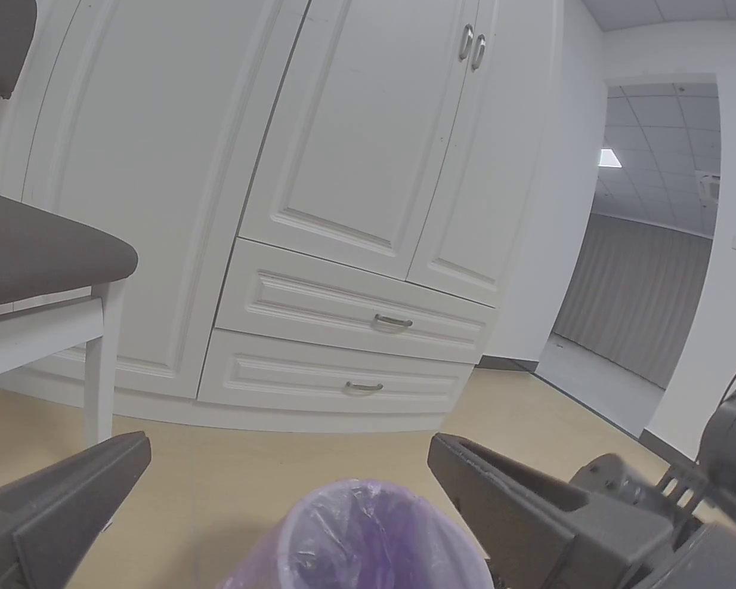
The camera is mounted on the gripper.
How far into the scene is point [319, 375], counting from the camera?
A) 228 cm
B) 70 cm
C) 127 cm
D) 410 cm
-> B)
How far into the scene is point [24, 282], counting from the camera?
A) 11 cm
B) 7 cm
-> A)
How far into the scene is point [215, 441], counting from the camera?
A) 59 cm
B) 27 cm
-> A)
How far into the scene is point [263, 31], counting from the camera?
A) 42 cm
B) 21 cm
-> A)
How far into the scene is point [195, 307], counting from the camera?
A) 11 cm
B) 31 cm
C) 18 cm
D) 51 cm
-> D)
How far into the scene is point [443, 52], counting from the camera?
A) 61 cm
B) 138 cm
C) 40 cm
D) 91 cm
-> A)
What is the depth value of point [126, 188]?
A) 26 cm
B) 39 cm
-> B)
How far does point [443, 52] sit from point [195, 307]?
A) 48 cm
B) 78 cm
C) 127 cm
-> B)
